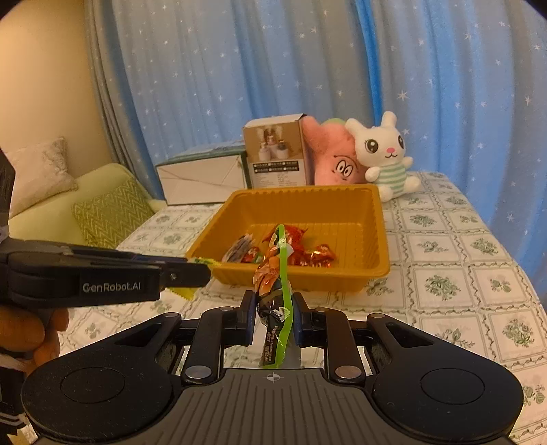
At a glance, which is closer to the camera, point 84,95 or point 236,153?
point 236,153

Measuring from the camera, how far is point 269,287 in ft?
0.45

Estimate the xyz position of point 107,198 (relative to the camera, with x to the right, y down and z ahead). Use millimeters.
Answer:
(-860, -198, 1122)

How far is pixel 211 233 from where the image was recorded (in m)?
0.40

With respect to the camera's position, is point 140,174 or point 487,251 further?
point 140,174

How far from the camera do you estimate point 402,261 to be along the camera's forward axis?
34.9 centimetres

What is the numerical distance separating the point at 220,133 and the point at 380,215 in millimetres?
812

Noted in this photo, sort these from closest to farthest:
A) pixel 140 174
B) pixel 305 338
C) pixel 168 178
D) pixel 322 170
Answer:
1. pixel 305 338
2. pixel 322 170
3. pixel 168 178
4. pixel 140 174

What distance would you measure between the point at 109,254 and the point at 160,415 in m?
0.16

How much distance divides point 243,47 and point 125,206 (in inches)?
36.95

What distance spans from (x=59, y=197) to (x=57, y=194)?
1.13 inches

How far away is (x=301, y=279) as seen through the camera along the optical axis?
0.31 m

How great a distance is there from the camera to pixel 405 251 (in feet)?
1.19

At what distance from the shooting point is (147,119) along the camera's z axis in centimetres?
114.8

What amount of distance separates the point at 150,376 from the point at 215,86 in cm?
100.8

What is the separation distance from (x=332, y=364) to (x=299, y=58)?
0.85m

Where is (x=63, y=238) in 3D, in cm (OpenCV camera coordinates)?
(-105.6, 0.7, 97.4)

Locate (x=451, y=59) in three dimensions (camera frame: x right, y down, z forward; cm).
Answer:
(49.6, -49.1, 44.7)

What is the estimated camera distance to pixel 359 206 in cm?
42.7

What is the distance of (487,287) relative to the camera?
260 millimetres

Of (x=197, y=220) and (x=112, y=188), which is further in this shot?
(x=112, y=188)

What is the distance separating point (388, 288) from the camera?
1.026ft

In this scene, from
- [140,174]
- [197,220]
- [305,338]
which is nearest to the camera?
[305,338]
